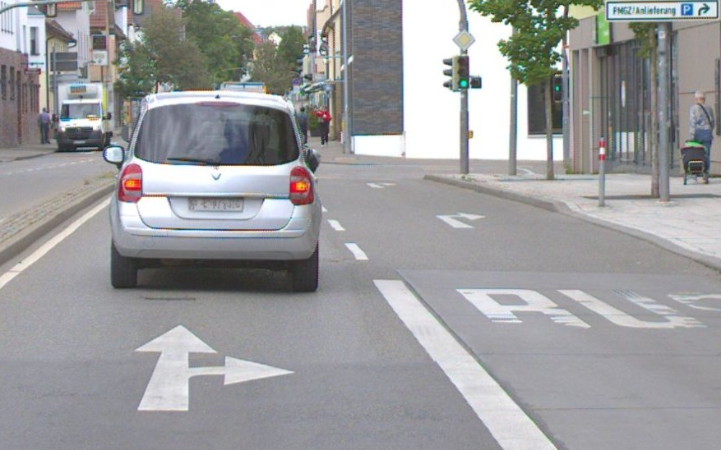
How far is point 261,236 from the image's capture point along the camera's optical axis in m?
21.3

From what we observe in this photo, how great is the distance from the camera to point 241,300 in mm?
21212

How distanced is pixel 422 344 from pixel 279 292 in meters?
4.69

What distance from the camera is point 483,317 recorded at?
19926 millimetres

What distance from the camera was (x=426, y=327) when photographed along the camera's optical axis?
1929cm

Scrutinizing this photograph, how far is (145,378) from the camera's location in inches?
600

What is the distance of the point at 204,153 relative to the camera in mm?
21351

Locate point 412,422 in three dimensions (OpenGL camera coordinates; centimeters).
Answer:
(25, -94, -1354)

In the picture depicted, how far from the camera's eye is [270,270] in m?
22.1

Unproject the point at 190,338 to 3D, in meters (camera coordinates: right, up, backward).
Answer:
(-1.08, -0.72, -17.80)

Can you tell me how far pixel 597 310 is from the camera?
2053 cm

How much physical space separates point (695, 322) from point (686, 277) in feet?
19.1

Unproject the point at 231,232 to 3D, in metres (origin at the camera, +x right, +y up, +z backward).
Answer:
(-0.98, -0.06, -21.25)

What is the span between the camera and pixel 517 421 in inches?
533
